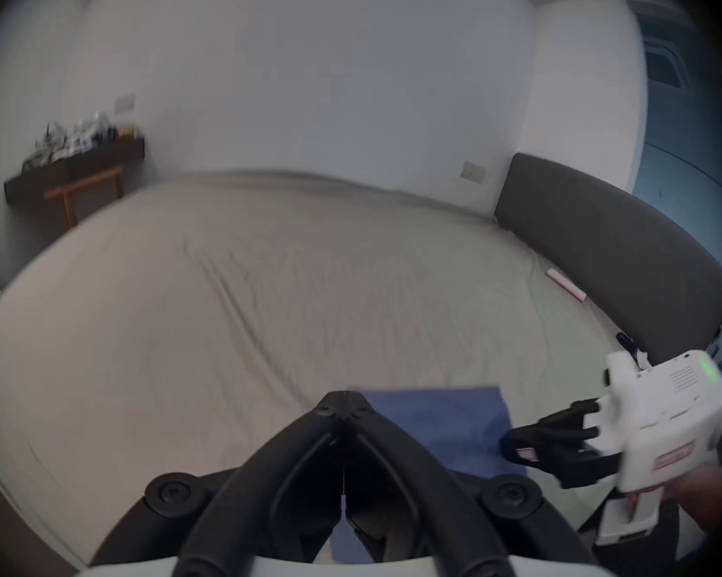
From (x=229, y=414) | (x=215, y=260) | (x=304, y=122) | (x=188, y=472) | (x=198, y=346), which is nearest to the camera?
(x=188, y=472)

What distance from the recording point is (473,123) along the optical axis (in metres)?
1.14

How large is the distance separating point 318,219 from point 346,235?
0.412ft

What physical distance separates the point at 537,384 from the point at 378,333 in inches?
11.99

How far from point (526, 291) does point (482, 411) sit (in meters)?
0.51

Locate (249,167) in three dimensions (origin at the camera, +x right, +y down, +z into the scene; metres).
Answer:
(-0.602, -0.667, 1.127)

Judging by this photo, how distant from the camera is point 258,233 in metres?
0.55

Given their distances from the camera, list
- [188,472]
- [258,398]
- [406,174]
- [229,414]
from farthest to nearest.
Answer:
[406,174]
[258,398]
[229,414]
[188,472]

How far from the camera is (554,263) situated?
1.00 m

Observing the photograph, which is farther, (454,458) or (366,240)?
(366,240)

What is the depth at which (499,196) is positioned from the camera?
4.684 feet

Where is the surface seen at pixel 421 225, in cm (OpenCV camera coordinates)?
(23.0, -23.9, 88.2)

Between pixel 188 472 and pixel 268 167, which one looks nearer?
pixel 188 472

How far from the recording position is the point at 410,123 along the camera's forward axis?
111.8 centimetres

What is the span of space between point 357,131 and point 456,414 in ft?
4.30

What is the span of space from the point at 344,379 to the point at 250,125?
1321 mm

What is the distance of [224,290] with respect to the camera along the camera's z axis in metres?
0.35

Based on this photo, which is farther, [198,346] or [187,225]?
[187,225]

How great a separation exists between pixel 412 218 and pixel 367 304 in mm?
621

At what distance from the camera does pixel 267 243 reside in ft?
1.68

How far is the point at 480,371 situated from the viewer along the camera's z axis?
1.119 ft

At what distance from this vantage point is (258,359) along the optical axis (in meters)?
0.27

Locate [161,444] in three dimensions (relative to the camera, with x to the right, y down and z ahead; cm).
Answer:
(-19.0, 15.3, 14.7)
